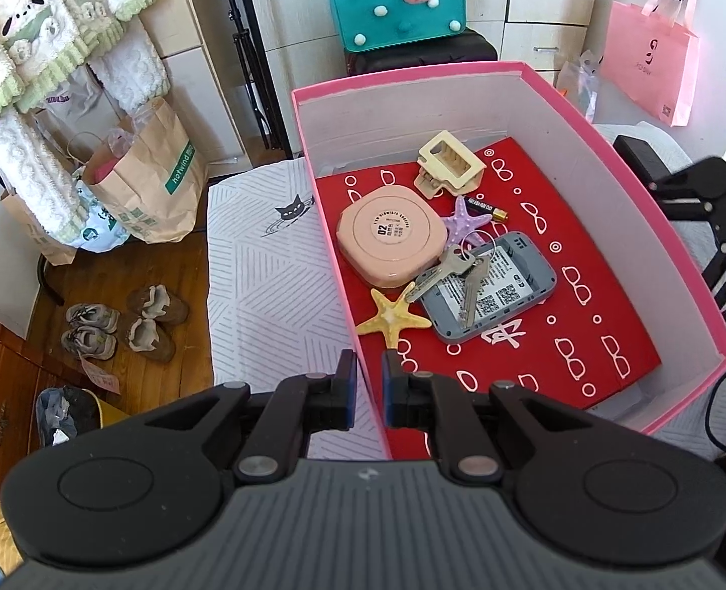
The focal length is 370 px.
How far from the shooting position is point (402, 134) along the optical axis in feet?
0.998

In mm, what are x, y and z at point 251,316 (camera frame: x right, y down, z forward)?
(-86, 17, 283)

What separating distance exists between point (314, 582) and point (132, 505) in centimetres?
3.2

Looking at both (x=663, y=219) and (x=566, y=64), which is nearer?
(x=663, y=219)

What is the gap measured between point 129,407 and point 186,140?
79.5 centimetres

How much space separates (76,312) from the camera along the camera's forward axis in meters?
0.998

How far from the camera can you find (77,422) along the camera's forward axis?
0.589 metres

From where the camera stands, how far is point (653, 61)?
59.2cm

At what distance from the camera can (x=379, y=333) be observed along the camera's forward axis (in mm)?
261

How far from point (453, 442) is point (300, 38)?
39.84 inches

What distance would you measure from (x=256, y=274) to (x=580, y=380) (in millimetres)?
259

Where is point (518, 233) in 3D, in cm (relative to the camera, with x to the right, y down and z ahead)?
(12.0, -4.6, 27.0)

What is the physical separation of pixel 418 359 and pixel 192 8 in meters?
1.052

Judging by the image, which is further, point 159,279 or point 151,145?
point 159,279

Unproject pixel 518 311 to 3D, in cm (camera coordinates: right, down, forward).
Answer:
(10.9, 1.3, 24.8)

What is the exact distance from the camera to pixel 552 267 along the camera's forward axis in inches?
10.18

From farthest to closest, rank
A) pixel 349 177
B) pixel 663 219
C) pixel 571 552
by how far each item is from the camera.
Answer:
1. pixel 349 177
2. pixel 663 219
3. pixel 571 552

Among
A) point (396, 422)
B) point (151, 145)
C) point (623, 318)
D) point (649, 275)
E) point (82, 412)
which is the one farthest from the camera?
point (151, 145)

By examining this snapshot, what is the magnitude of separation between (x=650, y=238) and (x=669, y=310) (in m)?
0.050

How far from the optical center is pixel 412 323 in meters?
0.256

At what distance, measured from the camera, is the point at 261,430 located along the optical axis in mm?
71

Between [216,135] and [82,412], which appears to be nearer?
[82,412]

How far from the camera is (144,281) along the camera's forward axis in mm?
1108
